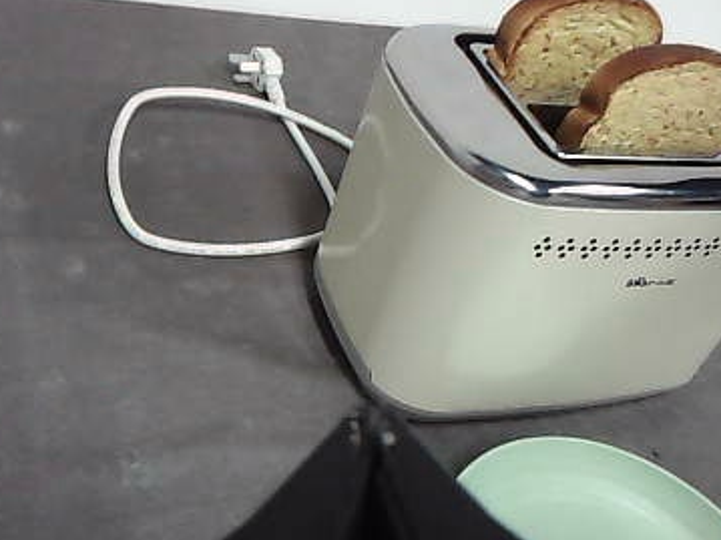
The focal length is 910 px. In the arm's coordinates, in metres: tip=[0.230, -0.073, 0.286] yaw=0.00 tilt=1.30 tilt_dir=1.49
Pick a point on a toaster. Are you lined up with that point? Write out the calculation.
Toaster: pixel (505, 274)
Going straight down, the gripper lands: below the picture
Gap right in the picture ≈ 0.109 m
Gap up in the picture ≈ 0.254 m
Picture right, in the arm's axes = (cos(yaw), sin(yaw)) = (cos(0.00), sin(0.00)) = (1.000, 0.000)
Picture up, in the arm's axes = (-sin(yaw), cos(yaw)) = (0.000, 1.000)
Move = gap right * picture right + gap up * picture up = 0.109 * (1.000, 0.000) + 0.254 * (0.000, 1.000) = (0.109, 0.254) m
Target = tip + move = (0.230, -0.073) + (0.109, 0.254) = (0.339, 0.181) m
Length of the move = sqrt(0.109^2 + 0.254^2) = 0.276 m
Lined up (within 0.02 m)? 0.276 >= 0.02, so no
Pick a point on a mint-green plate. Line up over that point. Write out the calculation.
Mint-green plate: pixel (607, 514)
Going straight down, the gripper lands: below the picture
Gap right in the picture ≈ 0.208 m
Gap up in the picture ≈ 0.221 m
Picture right, in the arm's axes = (cos(yaw), sin(yaw)) = (cos(0.00), sin(0.00)) = (1.000, 0.000)
Picture up, in the arm's axes = (-sin(yaw), cos(yaw)) = (0.000, 1.000)
Move = gap right * picture right + gap up * picture up = 0.208 * (1.000, 0.000) + 0.221 * (0.000, 1.000) = (0.208, 0.221) m
Target = tip + move = (0.230, -0.073) + (0.208, 0.221) = (0.438, 0.148) m
Length of the move = sqrt(0.208^2 + 0.221^2) = 0.303 m
Lined up to begin with (within 0.02 m)? 0.303 >= 0.02, so no
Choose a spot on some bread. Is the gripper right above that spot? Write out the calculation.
Bread: pixel (661, 101)
Going straight down, the gripper lands: below the picture
Gap right in the picture ≈ 0.167 m
Gap up in the picture ≈ 0.311 m
Picture right, in the arm's axes = (cos(yaw), sin(yaw)) = (cos(0.00), sin(0.00)) = (1.000, 0.000)
Picture up, in the arm's axes = (-sin(yaw), cos(yaw)) = (0.000, 1.000)
Move = gap right * picture right + gap up * picture up = 0.167 * (1.000, 0.000) + 0.311 * (0.000, 1.000) = (0.167, 0.311) m
Target = tip + move = (0.230, -0.073) + (0.167, 0.311) = (0.397, 0.238) m
Length of the move = sqrt(0.167^2 + 0.311^2) = 0.353 m
Lined up (within 0.02 m)? 0.353 >= 0.02, so no
